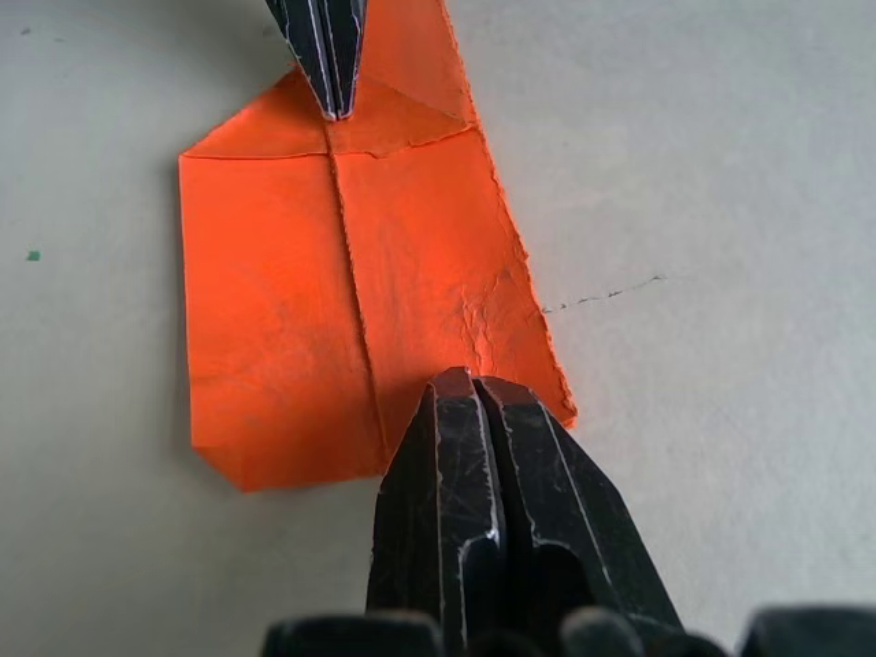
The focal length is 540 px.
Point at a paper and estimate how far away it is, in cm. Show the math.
Pixel: (353, 253)
Opposite edges: (186, 303), (504, 200)
Apparent size = √((504 - 186)² + (303 - 200)²) = 334 px
Actual size ≈ 7.3 cm
Depth = focal length · actual size / apparent size = 540 · 7.3 / 334 = 11.8 cm
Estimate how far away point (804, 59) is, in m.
0.149
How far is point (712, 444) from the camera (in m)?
0.106
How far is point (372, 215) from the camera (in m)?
0.122
